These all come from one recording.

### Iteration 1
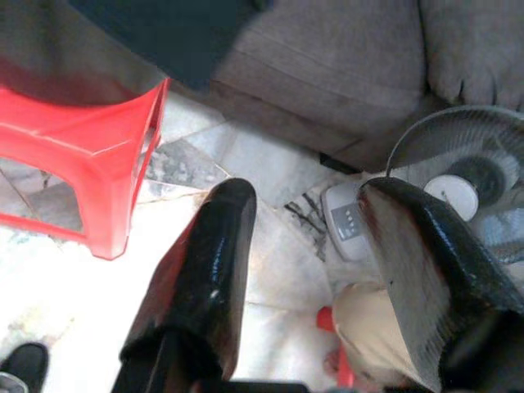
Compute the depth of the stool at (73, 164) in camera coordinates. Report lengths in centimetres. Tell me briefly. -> Roughly 34.3 cm.

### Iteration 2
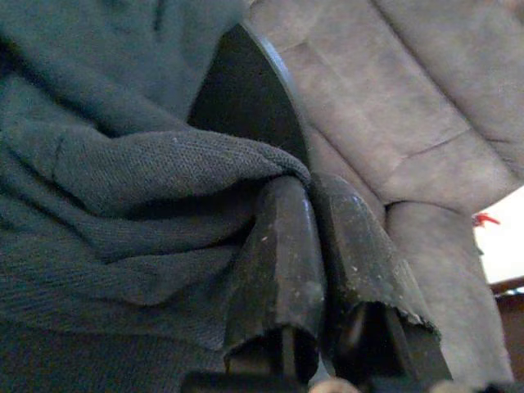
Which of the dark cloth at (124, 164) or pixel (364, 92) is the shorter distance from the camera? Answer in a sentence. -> The dark cloth at (124, 164) is closer to the camera.
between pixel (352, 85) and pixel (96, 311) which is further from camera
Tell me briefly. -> Farther: pixel (352, 85)
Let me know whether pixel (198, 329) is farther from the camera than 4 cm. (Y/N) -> Y

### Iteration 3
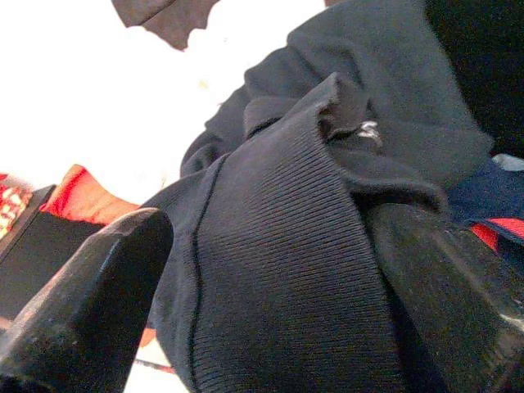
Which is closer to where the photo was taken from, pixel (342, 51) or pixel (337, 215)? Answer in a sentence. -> I'd say pixel (337, 215).

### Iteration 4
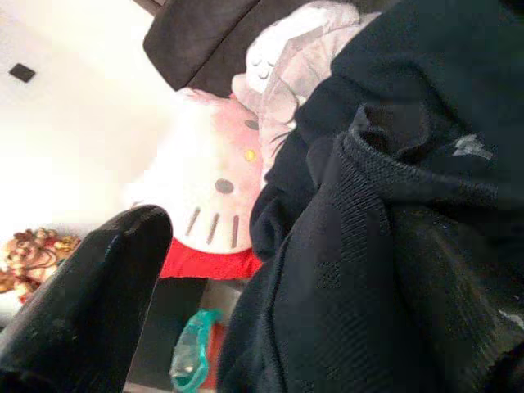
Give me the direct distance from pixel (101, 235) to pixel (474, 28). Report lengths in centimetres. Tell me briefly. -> Roughly 16.3 cm in a straight line.
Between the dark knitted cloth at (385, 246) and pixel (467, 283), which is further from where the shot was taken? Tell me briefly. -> Probably the dark knitted cloth at (385, 246).
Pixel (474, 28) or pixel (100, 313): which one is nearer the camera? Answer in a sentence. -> Pixel (100, 313) is closer to the camera.
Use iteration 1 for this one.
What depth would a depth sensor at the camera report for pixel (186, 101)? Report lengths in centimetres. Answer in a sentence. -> Pixel (186, 101) sits about 90.2 cm away.
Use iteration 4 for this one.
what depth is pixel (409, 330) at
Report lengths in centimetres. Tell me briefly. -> 7.5 cm or so.
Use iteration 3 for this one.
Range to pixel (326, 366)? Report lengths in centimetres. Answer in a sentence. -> It's roughly 9.3 cm from the lens.
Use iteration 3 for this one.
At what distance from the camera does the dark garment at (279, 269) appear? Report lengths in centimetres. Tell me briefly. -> Around 9.5 cm.
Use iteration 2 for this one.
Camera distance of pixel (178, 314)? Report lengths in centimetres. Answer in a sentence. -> It's about 8.8 cm away.
